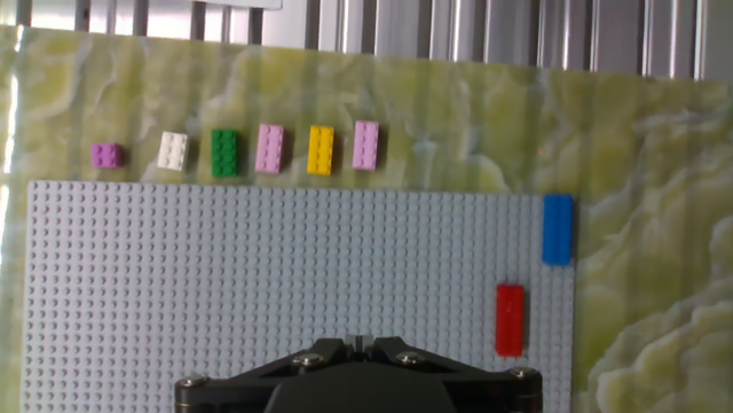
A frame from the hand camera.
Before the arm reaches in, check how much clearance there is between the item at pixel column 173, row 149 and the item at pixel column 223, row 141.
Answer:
1.7 centimetres
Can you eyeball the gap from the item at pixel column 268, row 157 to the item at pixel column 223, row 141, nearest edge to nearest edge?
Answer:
1.2 centimetres
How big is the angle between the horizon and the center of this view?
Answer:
88 degrees
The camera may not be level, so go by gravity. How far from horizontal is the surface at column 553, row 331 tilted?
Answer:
1 degree
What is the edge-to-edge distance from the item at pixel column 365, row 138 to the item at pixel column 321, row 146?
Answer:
1.4 centimetres
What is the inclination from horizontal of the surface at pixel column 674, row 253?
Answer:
0 degrees
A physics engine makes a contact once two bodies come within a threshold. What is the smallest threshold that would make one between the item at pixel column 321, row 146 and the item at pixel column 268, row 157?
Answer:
1.7 centimetres
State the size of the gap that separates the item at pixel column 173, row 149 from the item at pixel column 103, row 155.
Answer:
2.6 centimetres
